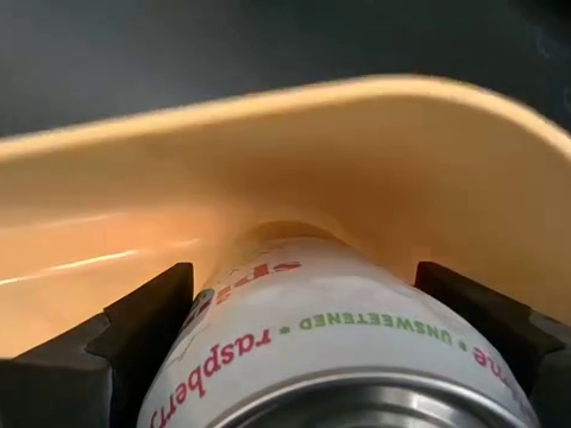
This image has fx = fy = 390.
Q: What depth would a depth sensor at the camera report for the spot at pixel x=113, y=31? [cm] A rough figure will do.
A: roughly 18 centimetres
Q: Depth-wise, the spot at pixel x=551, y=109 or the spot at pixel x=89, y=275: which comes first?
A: the spot at pixel x=89, y=275
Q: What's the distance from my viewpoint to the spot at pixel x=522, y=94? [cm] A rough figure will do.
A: roughly 20 centimetres
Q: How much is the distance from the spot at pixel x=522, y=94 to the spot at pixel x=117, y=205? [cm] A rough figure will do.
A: roughly 21 centimetres
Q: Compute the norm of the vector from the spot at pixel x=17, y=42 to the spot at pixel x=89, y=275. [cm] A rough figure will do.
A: roughly 11 centimetres
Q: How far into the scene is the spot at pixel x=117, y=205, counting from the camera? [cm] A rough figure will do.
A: roughly 17 centimetres
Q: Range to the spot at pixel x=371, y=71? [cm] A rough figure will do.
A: roughly 19 centimetres
